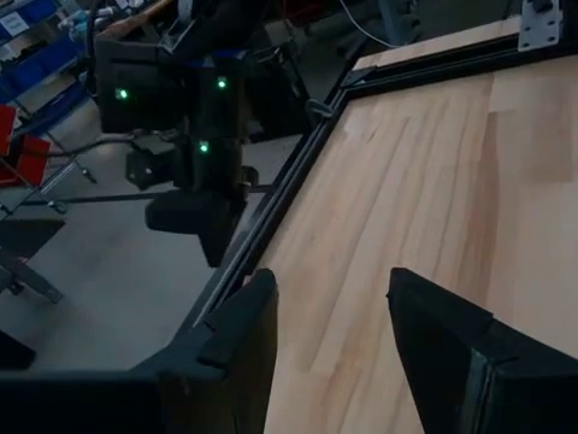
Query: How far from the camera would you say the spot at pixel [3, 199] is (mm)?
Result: ~4160 millimetres
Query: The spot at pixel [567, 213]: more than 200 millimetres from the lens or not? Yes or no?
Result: yes
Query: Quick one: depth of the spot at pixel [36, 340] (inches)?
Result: ~86.1 inches
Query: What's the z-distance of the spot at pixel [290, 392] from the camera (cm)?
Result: ~35.8 centimetres
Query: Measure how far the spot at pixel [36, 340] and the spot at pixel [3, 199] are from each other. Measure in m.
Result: ~2.716 metres
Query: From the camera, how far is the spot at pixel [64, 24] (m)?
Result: ~3.496 metres
